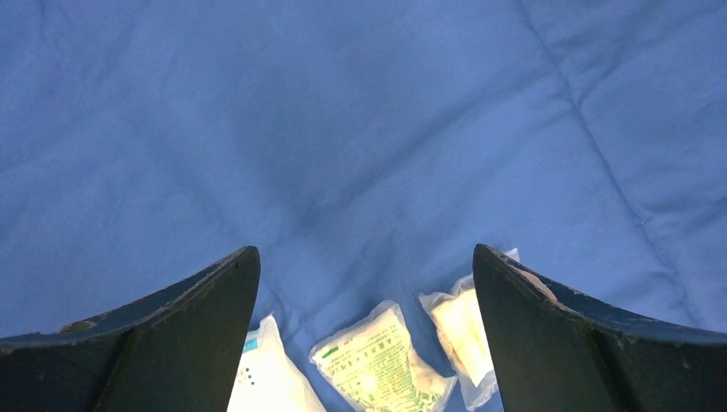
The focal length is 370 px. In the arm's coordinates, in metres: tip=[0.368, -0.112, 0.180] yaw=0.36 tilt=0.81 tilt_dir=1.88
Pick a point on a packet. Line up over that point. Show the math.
Packet: pixel (367, 360)
Where the gripper would land: (356, 215)
Gap right in the image ≈ 0.008 m
Gap up in the image ≈ -0.116 m
Image right, in the arm's axes = (cos(yaw), sin(yaw)) = (cos(0.36), sin(0.36)) = (0.936, 0.352)
Image up, in the arm's axes = (-sin(yaw), cos(yaw)) = (-0.352, 0.936)
Move = gap right × image right + gap up × image up = 0.008 × (0.936, 0.352) + (-0.116) × (-0.352, 0.936) = (0.048, -0.106) m
Goal = tip + move = (0.368, -0.112) + (0.048, -0.106) = (0.416, -0.218) m
Distance to move = √(0.048² + (-0.106)²) = 0.116 m
Lined up before moving (within 0.02 m)? 0.116 ≥ 0.02, so no
